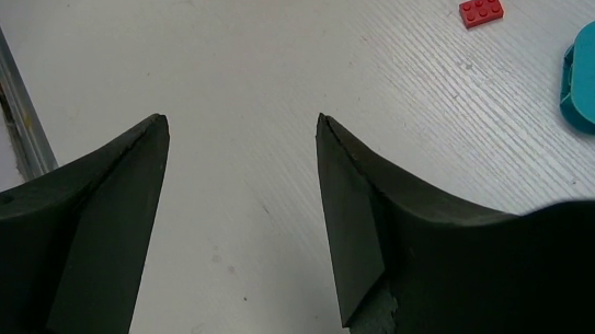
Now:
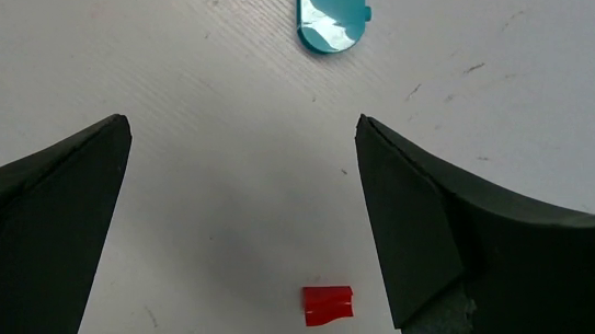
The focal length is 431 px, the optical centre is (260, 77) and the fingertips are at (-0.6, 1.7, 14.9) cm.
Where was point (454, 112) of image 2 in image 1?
out of view
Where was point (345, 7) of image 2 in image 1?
out of view
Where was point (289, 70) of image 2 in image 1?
[546, 144]
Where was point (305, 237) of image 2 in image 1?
out of view
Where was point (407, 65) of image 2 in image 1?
out of view
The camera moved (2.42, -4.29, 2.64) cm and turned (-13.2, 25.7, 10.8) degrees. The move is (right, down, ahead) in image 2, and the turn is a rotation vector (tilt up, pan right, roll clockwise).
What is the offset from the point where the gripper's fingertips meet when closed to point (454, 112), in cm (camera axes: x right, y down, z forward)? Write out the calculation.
Same point in image 1: out of view, so can't triangulate
Depth by eye: about 28.4 cm
Right of the camera = (x - centre x) * depth / focal length = (454 - 260) * 28.4 / 431 = 12.8 cm
Down from the camera = (y - centre y) * depth / focal length = (112 - 77) * 28.4 / 431 = 2.3 cm
Offset = (right, down, depth) - fingertips = (12.8, 2.3, 28.4) - (-0.6, 1.7, 14.9) = (13.4, 0.6, 13.5) cm
If I closed now, would that point be between the fingertips? no
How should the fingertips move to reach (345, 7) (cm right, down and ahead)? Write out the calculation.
Same point in image 1: out of view, so can't triangulate
Depth by eye: about 25.3 cm
Right of the camera = (x - centre x) * depth / focal length = (345 - 260) * 25.3 / 431 = 5.0 cm
Down from the camera = (y - centre y) * depth / focal length = (7 - 77) * 25.3 / 431 = -4.1 cm
Offset = (right, down, depth) - fingertips = (5.0, -4.1, 25.3) - (-0.6, 1.7, 14.9) = (5.6, -5.8, 10.4) cm
If I closed now, would that point be between the fingertips? no
